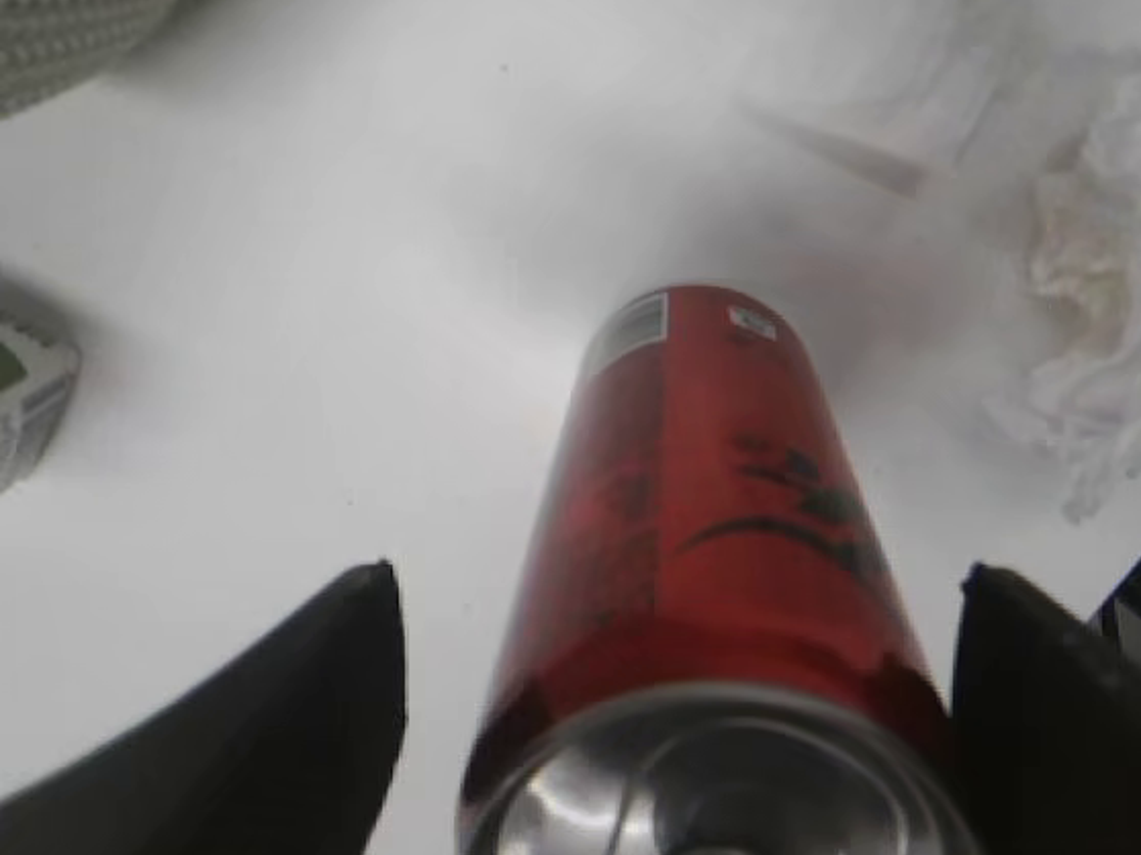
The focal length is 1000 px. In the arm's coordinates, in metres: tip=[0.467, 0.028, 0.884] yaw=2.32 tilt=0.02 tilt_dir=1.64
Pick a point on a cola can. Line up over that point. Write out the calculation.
Cola can: pixel (706, 553)
Spot straight below the gripper: (679, 650)
Error right in the image ≈ 0.003 m
Error up in the image ≈ 0.016 m
Image right, in the arm's axes = (cos(yaw), sin(yaw)) = (cos(2.32), sin(2.32)) = (-0.681, 0.732)
Image up, in the arm's axes = (-sin(yaw), cos(yaw)) = (-0.732, -0.681)
Move = error right · image right + error up · image up = 0.003 · (-0.681, 0.732) + 0.016 · (-0.732, -0.681) = (-0.014, -0.009) m
Goal = tip + move = (0.467, 0.028) + (-0.014, -0.009) = (0.453, 0.019) m
Length of the move = √((-0.014)² + (-0.009)²) = 0.017 m
Lined up before the move (within 0.02 m)? 0.017 < 0.02, so yes
